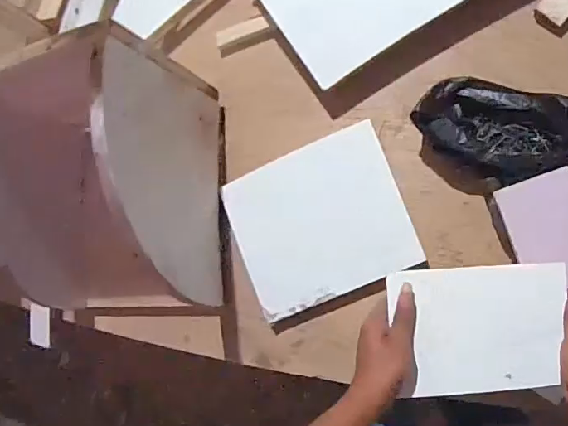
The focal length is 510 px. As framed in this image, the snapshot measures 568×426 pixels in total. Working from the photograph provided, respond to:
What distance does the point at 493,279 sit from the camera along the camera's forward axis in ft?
1.757

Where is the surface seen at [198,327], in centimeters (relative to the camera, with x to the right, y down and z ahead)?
(-13.6, 16.9, 76.4)

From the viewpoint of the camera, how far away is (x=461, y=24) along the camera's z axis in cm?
68.2

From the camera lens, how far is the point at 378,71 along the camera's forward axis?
71.3cm

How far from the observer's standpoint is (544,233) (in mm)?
576

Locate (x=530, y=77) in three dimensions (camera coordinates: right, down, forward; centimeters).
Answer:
(33.3, -20.1, 64.2)

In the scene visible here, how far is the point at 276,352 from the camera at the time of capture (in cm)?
71.3

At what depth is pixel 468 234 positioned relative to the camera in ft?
2.128

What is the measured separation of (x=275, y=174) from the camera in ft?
2.335

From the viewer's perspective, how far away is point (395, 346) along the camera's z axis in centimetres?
53.6

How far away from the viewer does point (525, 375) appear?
1.694ft
